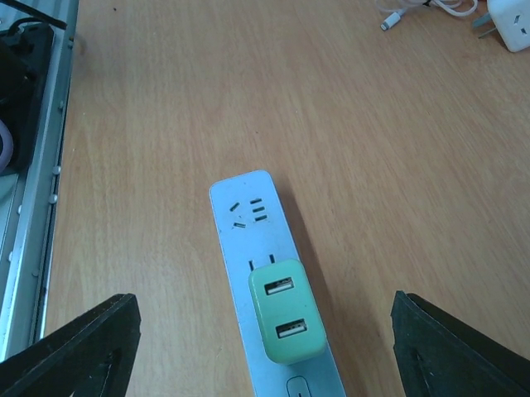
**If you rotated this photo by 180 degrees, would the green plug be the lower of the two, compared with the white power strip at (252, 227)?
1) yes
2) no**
2)

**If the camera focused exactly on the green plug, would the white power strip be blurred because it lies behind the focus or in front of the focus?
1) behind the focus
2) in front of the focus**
1)

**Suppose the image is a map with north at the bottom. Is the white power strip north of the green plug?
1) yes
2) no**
2)

